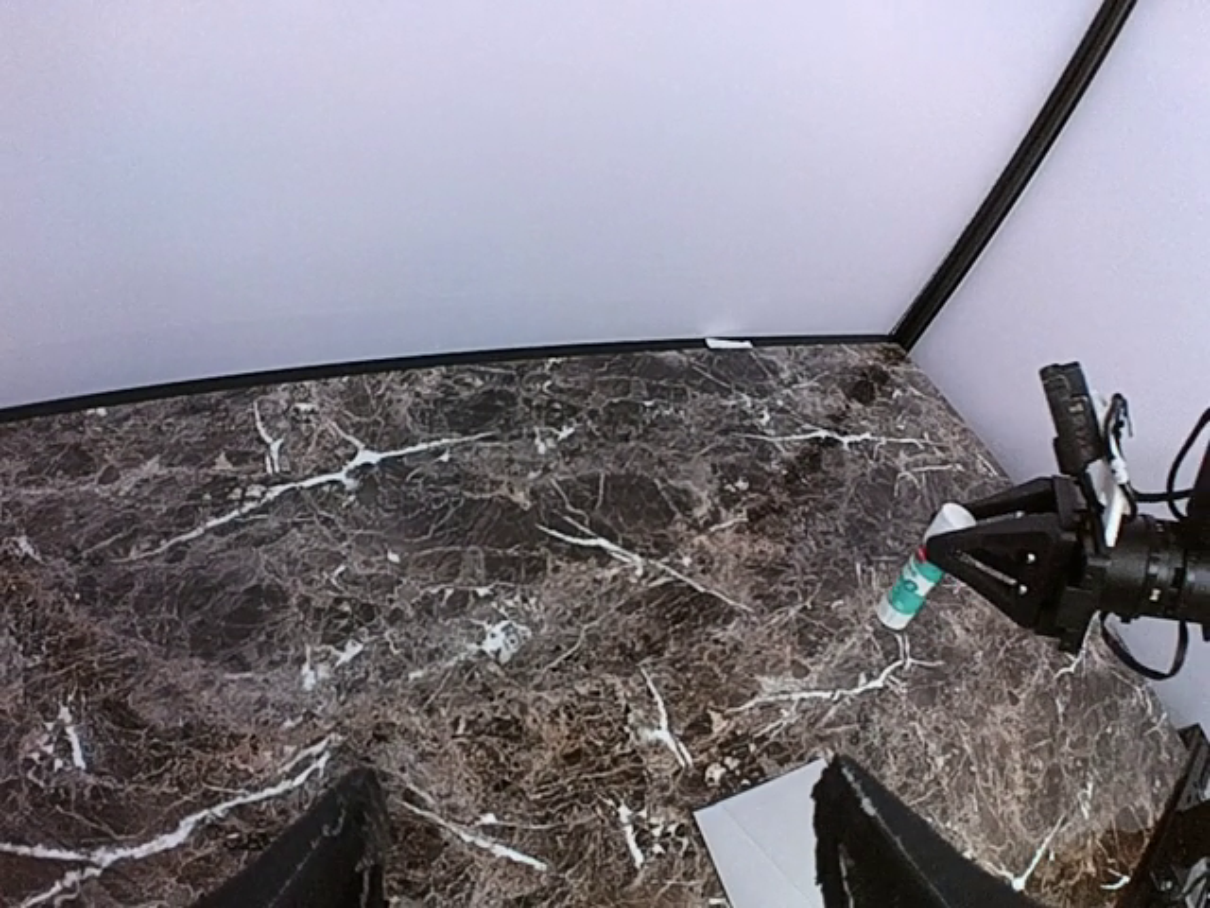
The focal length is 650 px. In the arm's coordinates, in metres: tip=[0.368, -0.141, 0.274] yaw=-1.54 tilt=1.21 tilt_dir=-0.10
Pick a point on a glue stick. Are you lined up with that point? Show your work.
Glue stick: at (908, 591)
Spot straight below the gripper: (437, 906)
Gap right in the image ≈ 0.248 m
Gap up in the image ≈ 0.166 m
Image right, in the arm's axes = (cos(yaw), sin(yaw)) = (cos(-1.54), sin(-1.54)) = (0.031, -1.000)
Image up, in the arm's axes = (-sin(yaw), cos(yaw)) = (1.000, 0.031)
Move = gap right × image right + gap up × image up = 0.248 × (0.031, -1.000) + 0.166 × (1.000, 0.031) = (0.174, -0.243) m
New position = tip + move = (0.368, -0.141) + (0.174, -0.243) = (0.542, -0.384) m
Distance to move = √(0.174² + (-0.243)²) = 0.299 m
Lined up (within 0.02 m)? 0.299 ≥ 0.02, so no
